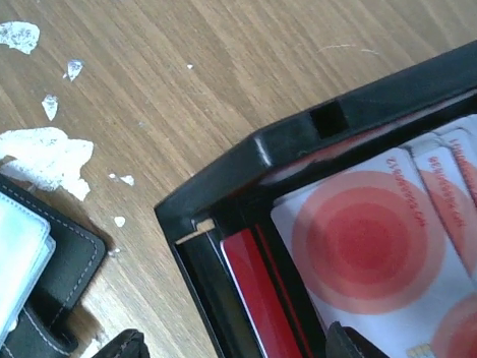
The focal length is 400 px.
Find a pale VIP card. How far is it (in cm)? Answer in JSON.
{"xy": [378, 262], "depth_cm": 14.7}
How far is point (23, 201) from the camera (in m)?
0.163
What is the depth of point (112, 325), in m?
0.171
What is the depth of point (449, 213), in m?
0.143
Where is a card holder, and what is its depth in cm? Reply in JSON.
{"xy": [39, 349], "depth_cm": 15.6}
